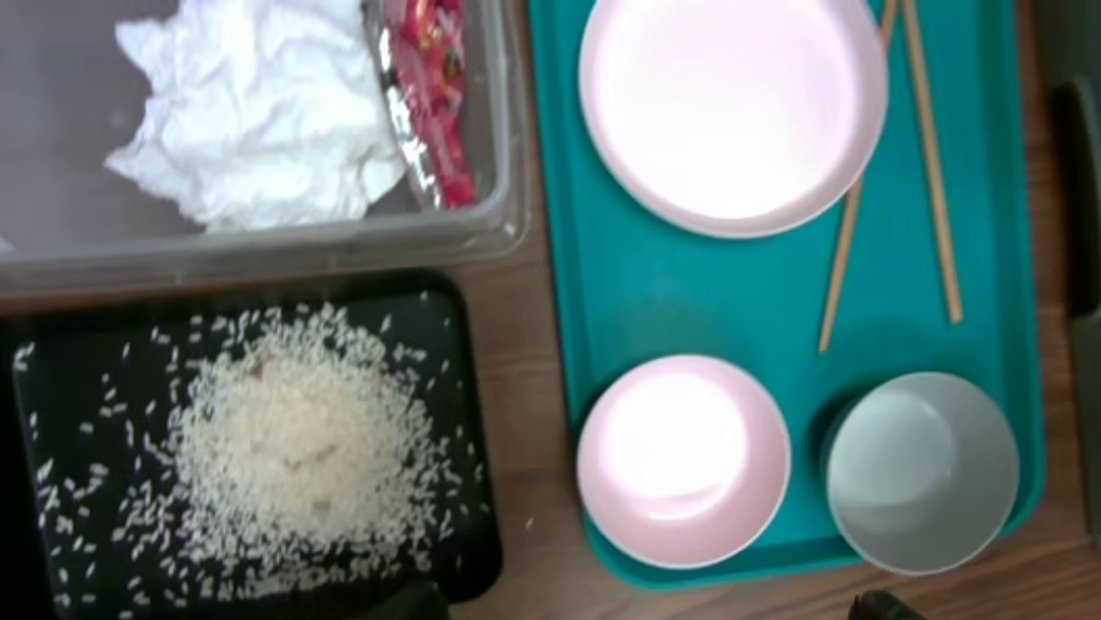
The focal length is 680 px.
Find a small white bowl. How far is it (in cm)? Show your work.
Location: (922, 445)
Opposite edges: (834, 519), (1009, 431)
Apparent size = sqrt((1009 - 834)^2 + (519 - 431)^2) = 196 px
True size ≈ 11.8 cm
Depth = focal length * true size / apparent size = 680 * 11.8 / 196 = 40.9 cm
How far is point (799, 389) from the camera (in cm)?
43.3
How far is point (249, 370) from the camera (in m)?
0.391
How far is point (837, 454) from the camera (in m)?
0.435
